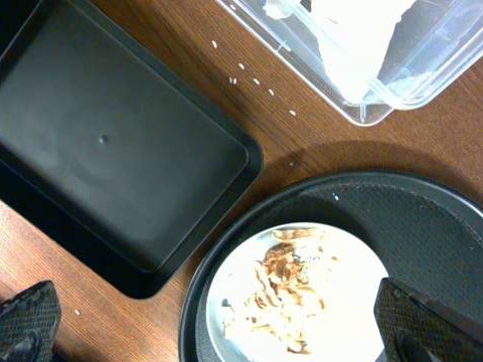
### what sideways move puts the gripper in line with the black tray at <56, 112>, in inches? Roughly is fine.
Best guess: 6 in to the left.

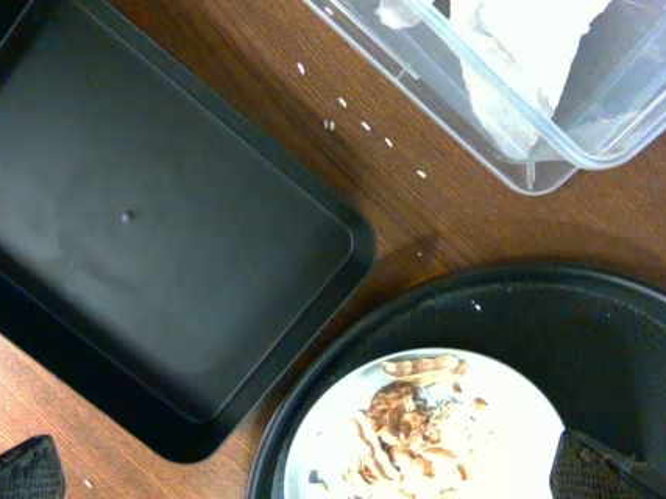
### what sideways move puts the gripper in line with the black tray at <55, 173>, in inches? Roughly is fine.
Best guess: 6 in to the left.

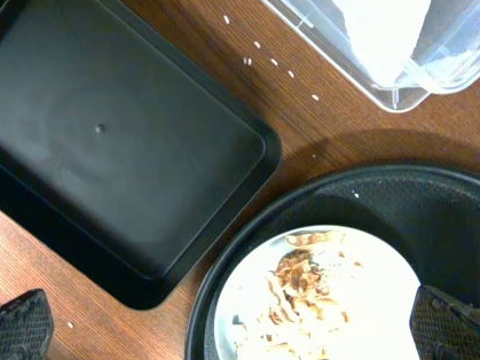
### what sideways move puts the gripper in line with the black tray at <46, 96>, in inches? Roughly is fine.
Best guess: 6 in to the left.

